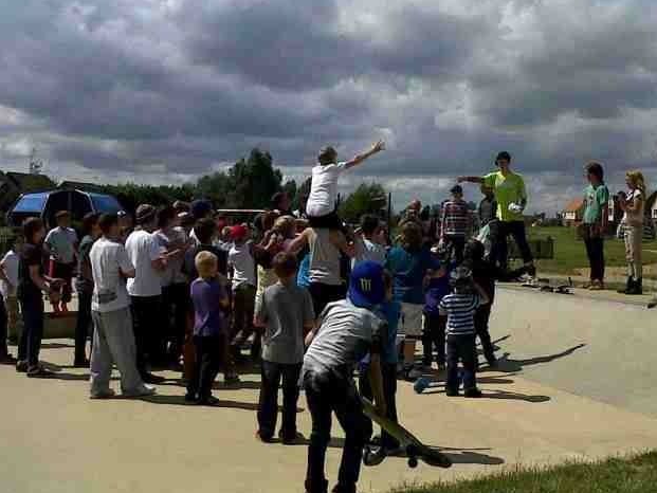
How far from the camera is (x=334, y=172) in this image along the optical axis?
24.2 feet

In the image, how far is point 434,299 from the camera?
918 cm

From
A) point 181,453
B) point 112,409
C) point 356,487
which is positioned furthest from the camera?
point 112,409

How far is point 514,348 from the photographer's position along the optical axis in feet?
31.7

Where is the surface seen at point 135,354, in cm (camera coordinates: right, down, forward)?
(-202, 114, 793)

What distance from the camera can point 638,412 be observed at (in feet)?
22.7

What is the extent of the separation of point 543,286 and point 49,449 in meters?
7.81

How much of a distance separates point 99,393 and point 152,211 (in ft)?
6.65

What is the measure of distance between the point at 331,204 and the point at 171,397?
8.22 ft

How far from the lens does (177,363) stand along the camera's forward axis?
30.9 ft

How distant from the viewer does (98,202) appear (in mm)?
21854

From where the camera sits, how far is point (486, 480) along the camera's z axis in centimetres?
493

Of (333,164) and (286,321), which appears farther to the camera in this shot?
(333,164)

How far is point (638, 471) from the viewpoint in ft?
16.6

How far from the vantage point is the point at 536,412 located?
276 inches

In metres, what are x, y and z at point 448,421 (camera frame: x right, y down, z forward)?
(1.07, 1.57, 6.70)

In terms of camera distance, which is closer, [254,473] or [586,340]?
[254,473]

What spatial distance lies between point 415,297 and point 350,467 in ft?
13.4

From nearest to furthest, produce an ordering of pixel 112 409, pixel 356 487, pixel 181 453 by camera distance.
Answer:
pixel 356 487 < pixel 181 453 < pixel 112 409

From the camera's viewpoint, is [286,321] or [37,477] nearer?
[37,477]

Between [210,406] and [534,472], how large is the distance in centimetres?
324

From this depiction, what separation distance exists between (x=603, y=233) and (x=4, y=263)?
8.17 meters

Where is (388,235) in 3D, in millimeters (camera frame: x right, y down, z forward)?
(833, -153, 10362)
